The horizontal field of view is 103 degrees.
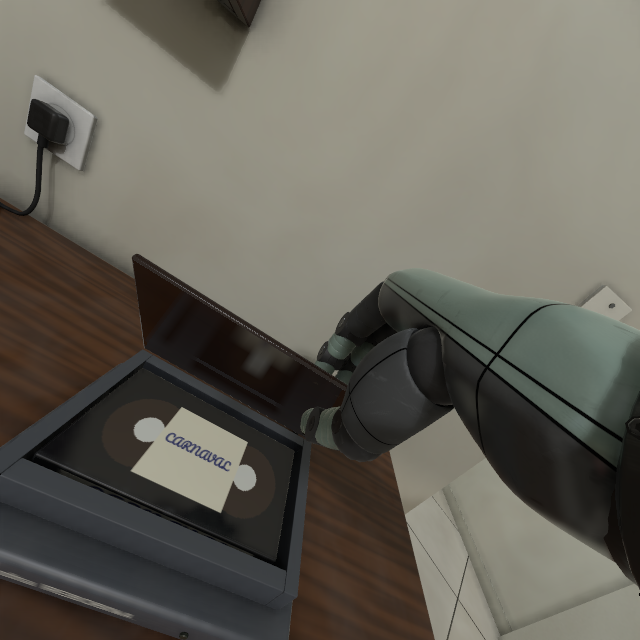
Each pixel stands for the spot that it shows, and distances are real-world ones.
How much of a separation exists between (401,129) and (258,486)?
1.558ft

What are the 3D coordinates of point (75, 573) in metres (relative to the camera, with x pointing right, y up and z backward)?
(-0.150, -0.155, -0.155)

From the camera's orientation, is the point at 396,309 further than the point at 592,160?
No

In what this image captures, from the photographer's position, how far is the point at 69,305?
1.075 feet

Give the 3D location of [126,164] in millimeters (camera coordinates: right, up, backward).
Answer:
(-299, 240, -391)

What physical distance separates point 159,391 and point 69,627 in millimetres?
152

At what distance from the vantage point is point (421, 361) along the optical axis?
0.085 metres

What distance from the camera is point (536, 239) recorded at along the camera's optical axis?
40.5 cm

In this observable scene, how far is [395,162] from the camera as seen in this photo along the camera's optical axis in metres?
0.374

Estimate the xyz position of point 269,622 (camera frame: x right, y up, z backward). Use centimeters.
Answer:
(-3.8, -22.6, -18.9)

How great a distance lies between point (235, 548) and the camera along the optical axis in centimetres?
19.4

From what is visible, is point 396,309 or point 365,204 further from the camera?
point 365,204

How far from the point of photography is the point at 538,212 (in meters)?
0.390

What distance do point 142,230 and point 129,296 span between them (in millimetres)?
117

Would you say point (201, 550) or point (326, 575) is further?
point (326, 575)

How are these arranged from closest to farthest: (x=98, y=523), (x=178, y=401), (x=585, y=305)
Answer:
(x=98, y=523) → (x=178, y=401) → (x=585, y=305)

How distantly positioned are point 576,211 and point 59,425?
2.169ft

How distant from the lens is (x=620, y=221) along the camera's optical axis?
0.390m

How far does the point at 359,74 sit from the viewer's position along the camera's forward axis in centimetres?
33.7

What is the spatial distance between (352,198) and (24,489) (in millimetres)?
443

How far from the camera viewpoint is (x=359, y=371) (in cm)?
10.6

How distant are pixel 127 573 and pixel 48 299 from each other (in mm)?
324

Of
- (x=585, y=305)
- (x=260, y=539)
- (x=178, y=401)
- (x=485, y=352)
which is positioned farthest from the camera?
(x=585, y=305)
